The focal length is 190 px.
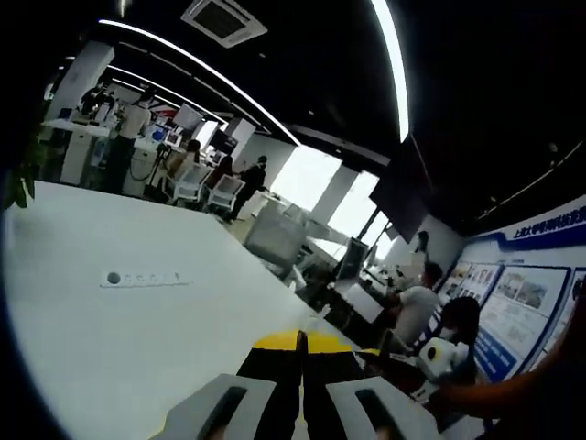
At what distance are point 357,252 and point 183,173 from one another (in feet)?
7.16

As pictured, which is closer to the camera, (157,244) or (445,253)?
(157,244)

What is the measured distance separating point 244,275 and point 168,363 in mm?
511

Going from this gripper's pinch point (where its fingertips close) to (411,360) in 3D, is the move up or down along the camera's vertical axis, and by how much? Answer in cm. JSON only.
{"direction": "down", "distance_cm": 18.3}

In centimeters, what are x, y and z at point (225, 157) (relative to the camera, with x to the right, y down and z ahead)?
(-120.9, -127.9, 267.0)

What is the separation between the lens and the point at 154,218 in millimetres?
658

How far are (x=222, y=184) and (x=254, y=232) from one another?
59.50 inches

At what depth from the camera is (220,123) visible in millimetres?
5449

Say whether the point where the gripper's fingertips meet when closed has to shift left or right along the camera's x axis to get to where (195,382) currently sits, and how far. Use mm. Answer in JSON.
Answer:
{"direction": "left", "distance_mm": 201}

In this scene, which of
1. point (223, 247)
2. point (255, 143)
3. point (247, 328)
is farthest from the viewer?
point (255, 143)

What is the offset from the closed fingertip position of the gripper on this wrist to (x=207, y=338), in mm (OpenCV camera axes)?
(-221, 183, 247)

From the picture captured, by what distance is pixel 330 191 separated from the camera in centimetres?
495.1

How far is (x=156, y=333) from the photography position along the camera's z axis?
28.5 centimetres

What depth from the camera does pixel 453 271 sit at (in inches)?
116.78

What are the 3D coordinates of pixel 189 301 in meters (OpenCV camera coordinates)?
(-0.305, 0.167, 0.441)

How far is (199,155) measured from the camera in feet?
6.91

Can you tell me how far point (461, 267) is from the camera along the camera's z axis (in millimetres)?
2695

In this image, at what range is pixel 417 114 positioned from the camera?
1.83m

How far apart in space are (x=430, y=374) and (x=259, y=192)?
433.7 centimetres

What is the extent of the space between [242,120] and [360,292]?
6029 millimetres

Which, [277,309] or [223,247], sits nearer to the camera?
[277,309]

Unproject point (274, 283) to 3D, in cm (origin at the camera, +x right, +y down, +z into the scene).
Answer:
(-12.5, 19.5, 82.6)

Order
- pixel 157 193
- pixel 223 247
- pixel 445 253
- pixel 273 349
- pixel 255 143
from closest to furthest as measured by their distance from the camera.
pixel 273 349
pixel 223 247
pixel 157 193
pixel 445 253
pixel 255 143

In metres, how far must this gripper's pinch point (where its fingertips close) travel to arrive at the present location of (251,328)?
0.45

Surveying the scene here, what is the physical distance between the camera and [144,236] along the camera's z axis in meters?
0.52

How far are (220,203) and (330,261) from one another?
6.265ft
